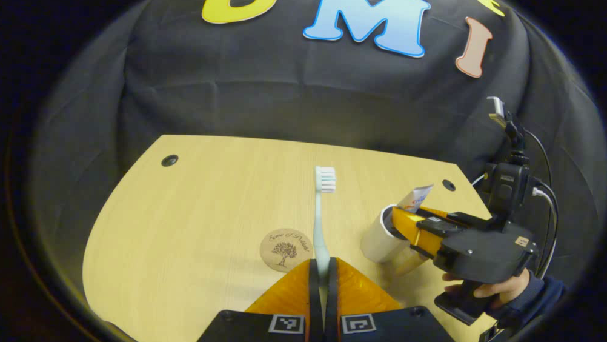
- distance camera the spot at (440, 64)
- Approximately 43.3 cm.
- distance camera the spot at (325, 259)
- Approximately 12.8 cm.
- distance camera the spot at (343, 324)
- Approximately 5.3 cm.
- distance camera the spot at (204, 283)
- Approximately 28.6 cm.
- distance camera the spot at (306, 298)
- Approximately 8.1 cm.
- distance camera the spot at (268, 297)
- Approximately 8.2 cm.
